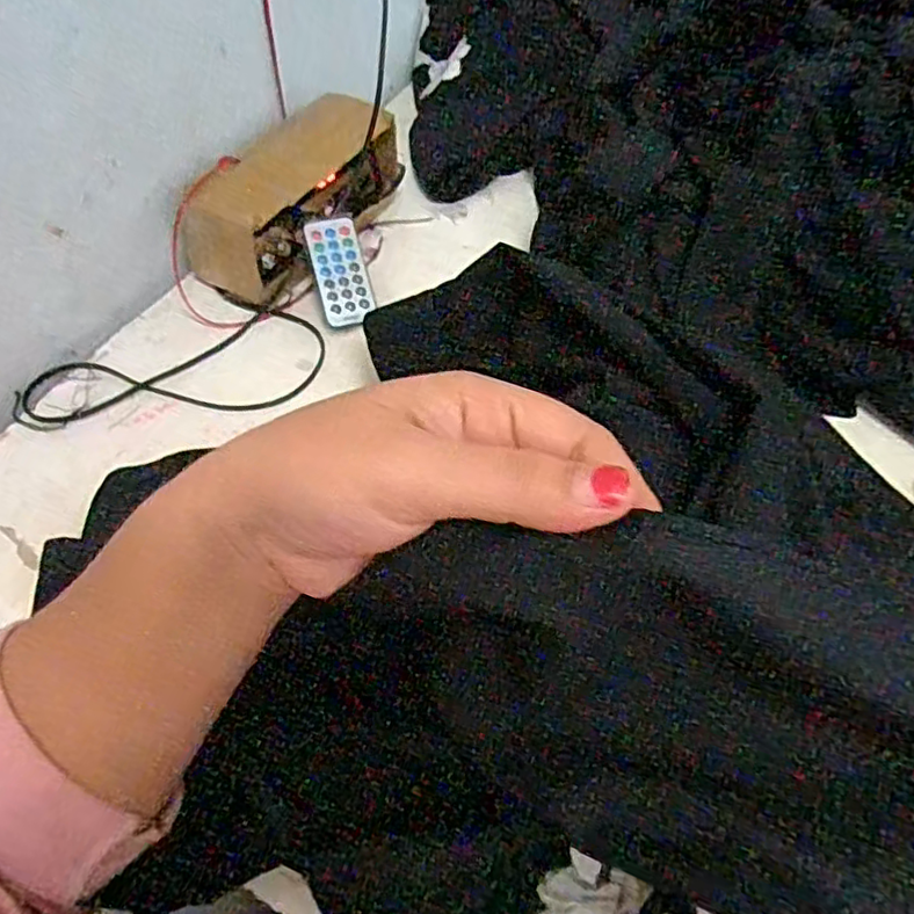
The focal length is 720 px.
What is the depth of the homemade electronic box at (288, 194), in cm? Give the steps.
Opposite edges: (193, 276), (393, 115)
True size across the view ≈ 20.0 cm
Size in pixels = sqrt((393 - 193)^2 + (276 - 115)^2) = 257 px
Distance = focal length * true size / size in pixels = 720 * 20.0 / 257 = 56.0 cm
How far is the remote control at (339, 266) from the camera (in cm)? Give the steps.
Opposite edges: (326, 219), (354, 326)
True size across the view ≈ 8.3 cm
Size in pixels = sqrt((354 - 326)^2 + (326 - 219)^2) = 111 px
Distance = focal length * true size / size in pixels = 720 * 8.3 / 111 = 53.8 cm
